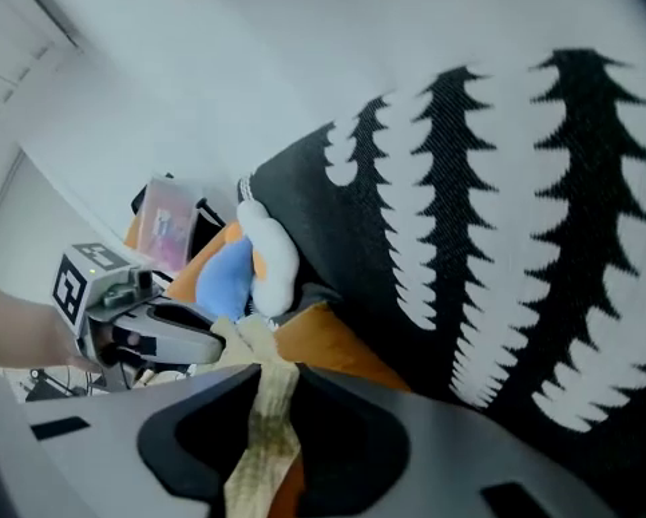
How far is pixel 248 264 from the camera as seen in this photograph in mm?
559

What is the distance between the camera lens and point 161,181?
92.2cm

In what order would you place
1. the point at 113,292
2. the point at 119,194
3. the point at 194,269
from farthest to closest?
the point at 119,194
the point at 194,269
the point at 113,292

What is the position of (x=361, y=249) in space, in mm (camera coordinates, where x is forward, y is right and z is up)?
(221, 42, 10)

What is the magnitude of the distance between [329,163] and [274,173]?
0.196 meters

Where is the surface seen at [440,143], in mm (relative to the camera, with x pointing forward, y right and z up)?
(98, 65, 61)

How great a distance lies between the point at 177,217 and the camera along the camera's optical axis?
3.340 ft

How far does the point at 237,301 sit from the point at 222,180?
4.531ft

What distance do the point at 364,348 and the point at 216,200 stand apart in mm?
1671

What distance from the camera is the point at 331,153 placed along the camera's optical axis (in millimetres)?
191

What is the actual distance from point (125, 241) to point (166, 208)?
1.748ft

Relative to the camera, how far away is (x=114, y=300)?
0.396 ft

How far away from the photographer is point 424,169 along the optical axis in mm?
113

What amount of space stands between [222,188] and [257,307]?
1381 millimetres

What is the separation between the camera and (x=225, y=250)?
1.846 ft

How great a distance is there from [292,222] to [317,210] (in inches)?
4.95

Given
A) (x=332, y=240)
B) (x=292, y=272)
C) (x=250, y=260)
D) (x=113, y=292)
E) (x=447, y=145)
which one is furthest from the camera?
(x=250, y=260)

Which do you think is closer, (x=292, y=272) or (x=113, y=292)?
(x=113, y=292)

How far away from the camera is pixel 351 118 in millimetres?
163

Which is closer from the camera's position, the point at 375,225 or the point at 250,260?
the point at 375,225

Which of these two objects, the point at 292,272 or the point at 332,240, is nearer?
the point at 332,240

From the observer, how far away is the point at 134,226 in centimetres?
104.2

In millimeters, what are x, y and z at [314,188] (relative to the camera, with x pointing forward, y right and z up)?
(242, -8, 86)
